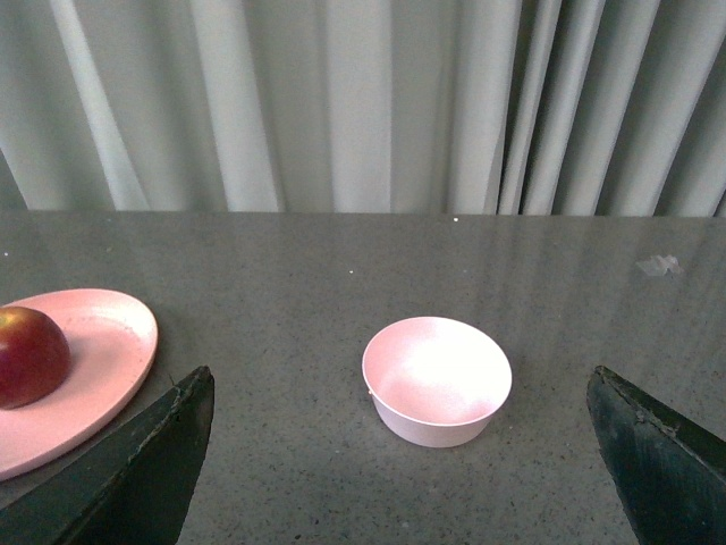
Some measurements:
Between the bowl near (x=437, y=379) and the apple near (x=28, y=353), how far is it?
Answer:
Approx. 354 mm.
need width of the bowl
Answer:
Approx. 125 mm.
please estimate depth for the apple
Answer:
Approx. 373 mm.
